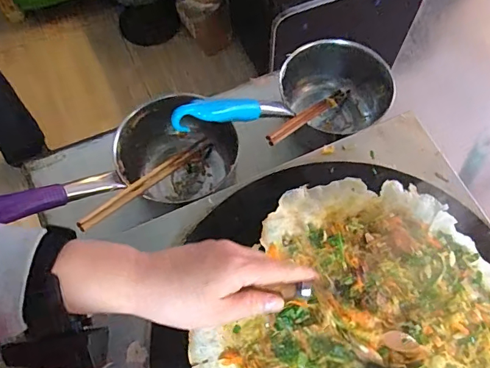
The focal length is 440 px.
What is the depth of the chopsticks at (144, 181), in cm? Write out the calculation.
Opposite edges: (79, 228), (209, 140)
True size ~ 20.5 cm
Size in the image = sqrt((209 - 79)**2 + (228 - 140)**2) = 157 px
Depth = focal length * true size / size in the image = 440 * 20.5 / 157 = 57.5 cm
